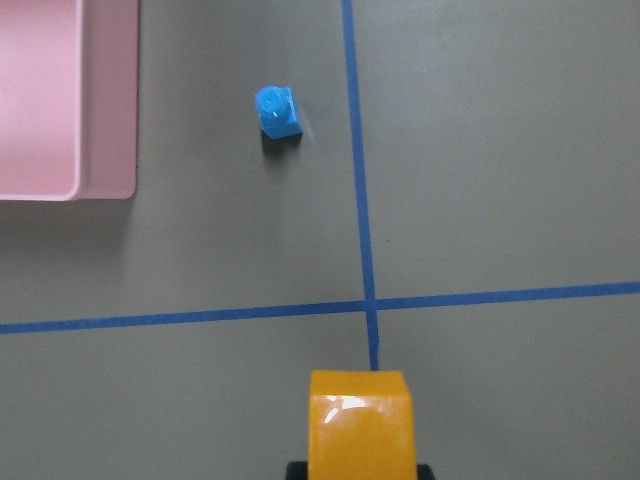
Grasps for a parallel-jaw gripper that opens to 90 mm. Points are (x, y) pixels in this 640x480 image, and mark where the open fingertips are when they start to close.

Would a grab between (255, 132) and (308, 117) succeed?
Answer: Yes

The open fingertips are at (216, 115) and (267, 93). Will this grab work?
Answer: No

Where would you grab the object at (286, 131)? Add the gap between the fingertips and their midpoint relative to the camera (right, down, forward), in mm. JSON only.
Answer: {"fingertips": [[250, 121], [309, 107]], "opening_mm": 53, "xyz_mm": [-36, -109, 405]}

